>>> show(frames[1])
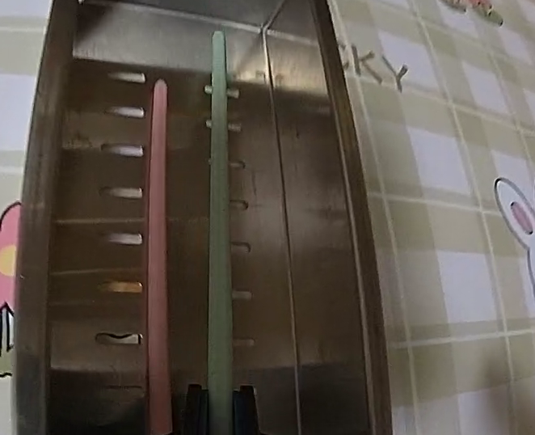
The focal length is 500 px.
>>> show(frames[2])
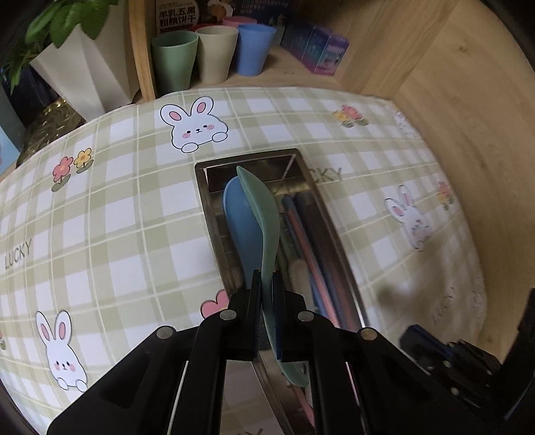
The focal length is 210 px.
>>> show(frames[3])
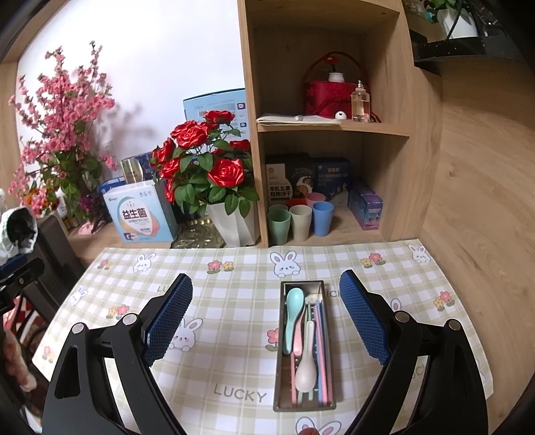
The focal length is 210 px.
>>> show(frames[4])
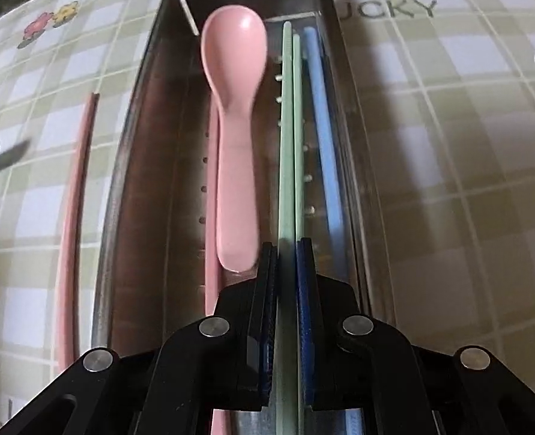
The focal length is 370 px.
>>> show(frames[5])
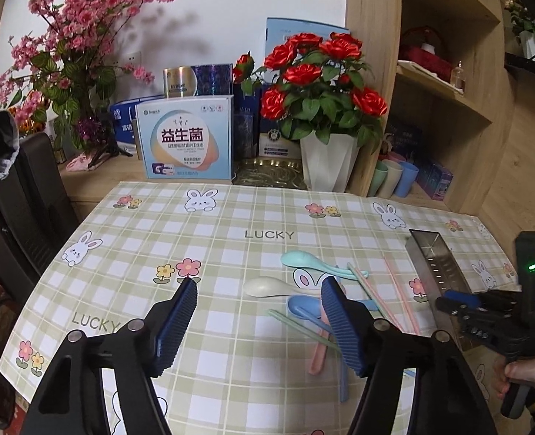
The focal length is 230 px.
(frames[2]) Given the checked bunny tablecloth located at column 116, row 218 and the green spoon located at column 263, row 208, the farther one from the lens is the checked bunny tablecloth.
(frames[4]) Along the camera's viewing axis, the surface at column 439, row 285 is 134 mm out.
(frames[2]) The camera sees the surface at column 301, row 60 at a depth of 397 mm.
